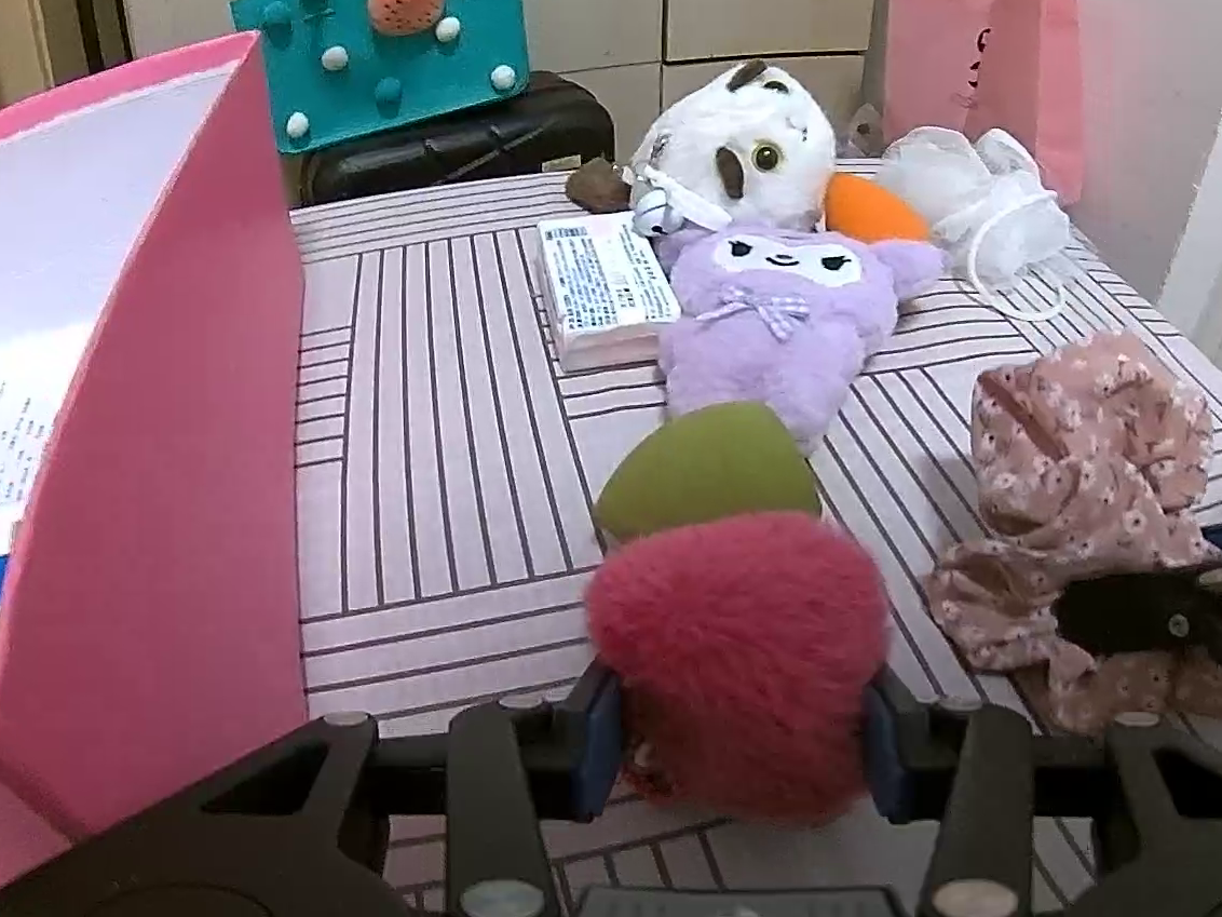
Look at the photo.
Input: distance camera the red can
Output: I can't spot any red can.
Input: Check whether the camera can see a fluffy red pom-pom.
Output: yep
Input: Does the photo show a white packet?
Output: yep
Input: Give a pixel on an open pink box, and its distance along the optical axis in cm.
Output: (153, 419), 10.5 centimeters
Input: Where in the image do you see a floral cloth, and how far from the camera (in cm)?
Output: (1082, 484), 17.2 centimeters
